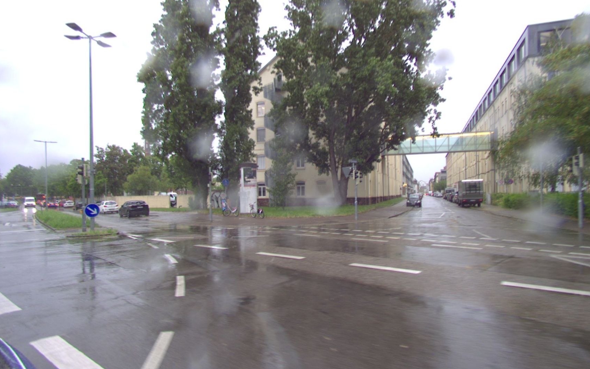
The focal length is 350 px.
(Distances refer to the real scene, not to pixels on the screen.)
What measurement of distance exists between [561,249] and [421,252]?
12.5 ft

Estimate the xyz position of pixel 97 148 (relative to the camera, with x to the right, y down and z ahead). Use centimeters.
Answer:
(-3949, -689, 6938)

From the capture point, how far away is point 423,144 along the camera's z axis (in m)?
58.0

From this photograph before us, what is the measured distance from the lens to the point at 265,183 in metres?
48.4

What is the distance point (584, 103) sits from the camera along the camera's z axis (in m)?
17.2

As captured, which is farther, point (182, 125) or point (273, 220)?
point (182, 125)

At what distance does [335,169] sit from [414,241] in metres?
25.0

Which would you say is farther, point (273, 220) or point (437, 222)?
point (273, 220)

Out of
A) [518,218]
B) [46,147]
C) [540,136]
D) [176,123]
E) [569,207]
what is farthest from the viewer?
[46,147]

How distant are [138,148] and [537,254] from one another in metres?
79.9

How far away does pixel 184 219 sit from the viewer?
28.0m

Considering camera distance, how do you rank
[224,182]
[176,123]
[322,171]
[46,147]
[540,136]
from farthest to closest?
[46,147] → [322,171] → [176,123] → [224,182] → [540,136]

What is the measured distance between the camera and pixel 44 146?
42.9 metres

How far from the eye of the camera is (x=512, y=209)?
32384 mm

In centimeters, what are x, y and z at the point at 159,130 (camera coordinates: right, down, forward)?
(-1186, -460, 3053)

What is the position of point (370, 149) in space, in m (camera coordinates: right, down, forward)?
(7.26, -3.22, 33.33)

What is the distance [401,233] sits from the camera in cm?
1405

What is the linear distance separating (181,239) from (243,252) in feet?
45.2

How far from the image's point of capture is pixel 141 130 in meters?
31.1

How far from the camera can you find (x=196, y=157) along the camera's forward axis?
30327 millimetres

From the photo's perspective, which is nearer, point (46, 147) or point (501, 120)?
point (46, 147)

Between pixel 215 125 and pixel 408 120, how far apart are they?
1678 cm

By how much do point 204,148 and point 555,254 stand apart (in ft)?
89.5
